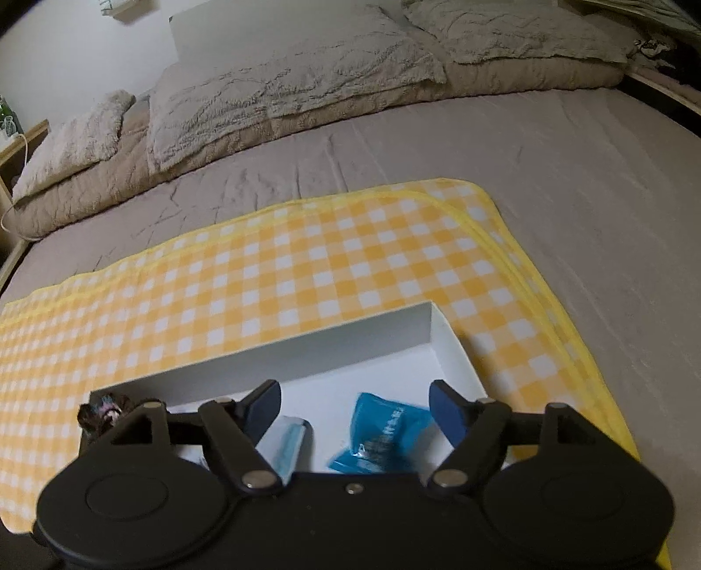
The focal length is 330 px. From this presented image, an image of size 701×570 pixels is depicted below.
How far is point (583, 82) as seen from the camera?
2.043 ft

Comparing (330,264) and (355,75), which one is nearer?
(330,264)

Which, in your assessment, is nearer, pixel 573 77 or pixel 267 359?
pixel 267 359

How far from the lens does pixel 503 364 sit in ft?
0.793

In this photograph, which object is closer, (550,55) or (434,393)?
(434,393)

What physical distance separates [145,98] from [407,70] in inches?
28.88

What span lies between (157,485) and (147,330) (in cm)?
35.1

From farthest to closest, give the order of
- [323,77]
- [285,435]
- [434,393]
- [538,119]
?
[323,77] → [538,119] → [285,435] → [434,393]

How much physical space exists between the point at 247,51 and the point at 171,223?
20.20 inches

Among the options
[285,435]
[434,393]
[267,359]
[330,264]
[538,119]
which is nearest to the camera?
[434,393]

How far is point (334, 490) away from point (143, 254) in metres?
0.509

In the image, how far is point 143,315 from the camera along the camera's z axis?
34.6cm

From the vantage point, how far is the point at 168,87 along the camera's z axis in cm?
59.3

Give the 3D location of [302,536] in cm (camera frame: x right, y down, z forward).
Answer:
(-0.9, 3.7, 4.2)

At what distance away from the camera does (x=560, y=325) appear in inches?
9.96

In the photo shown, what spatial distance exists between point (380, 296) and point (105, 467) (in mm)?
276

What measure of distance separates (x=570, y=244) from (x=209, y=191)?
0.566 m

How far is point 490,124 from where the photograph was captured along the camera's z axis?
0.529 meters

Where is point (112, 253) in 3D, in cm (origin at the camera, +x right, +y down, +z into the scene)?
(-44.3, -9.2, 46.2)

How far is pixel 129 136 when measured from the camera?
0.599 m

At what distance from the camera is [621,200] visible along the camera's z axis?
34.2 cm

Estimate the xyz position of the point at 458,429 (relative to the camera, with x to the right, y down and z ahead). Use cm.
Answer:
(3.4, 4.2, 10.0)

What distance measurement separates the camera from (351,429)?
0.677 feet
